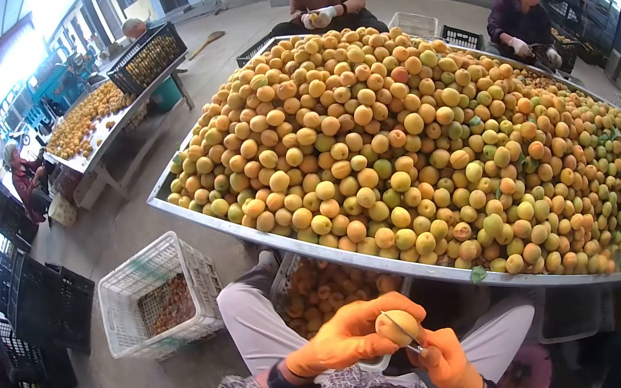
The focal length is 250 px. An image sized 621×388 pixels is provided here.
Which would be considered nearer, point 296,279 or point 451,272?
point 451,272

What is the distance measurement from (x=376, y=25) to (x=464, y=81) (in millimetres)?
779

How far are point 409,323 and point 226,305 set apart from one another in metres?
0.422

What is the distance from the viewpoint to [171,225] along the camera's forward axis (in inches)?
43.10

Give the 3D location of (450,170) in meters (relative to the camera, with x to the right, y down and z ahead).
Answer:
(0.329, -0.052, 0.523)

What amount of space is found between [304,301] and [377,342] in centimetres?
49.7

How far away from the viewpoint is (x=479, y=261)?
0.449 m

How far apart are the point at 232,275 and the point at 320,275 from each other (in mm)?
438

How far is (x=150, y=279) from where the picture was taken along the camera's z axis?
34.44 inches

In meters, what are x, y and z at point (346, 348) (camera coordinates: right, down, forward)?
(0.034, 0.156, 0.215)

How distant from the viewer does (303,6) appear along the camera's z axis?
1.192m

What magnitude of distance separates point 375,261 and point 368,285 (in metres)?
0.276

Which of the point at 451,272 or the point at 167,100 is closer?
the point at 451,272

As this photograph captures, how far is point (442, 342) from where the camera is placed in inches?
8.94

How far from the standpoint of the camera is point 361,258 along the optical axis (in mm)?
469

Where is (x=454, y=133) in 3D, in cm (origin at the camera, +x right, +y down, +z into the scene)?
(33.8, -14.0, 50.7)

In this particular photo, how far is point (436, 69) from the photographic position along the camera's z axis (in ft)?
1.758

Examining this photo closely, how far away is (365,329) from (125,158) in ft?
5.929

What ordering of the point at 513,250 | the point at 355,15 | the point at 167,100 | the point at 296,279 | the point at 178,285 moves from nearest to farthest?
1. the point at 513,250
2. the point at 296,279
3. the point at 178,285
4. the point at 355,15
5. the point at 167,100

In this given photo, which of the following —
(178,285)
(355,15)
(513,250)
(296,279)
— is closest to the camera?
(513,250)

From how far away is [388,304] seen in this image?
225 mm

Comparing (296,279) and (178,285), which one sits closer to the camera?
(296,279)

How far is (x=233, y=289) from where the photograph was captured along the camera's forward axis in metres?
0.527
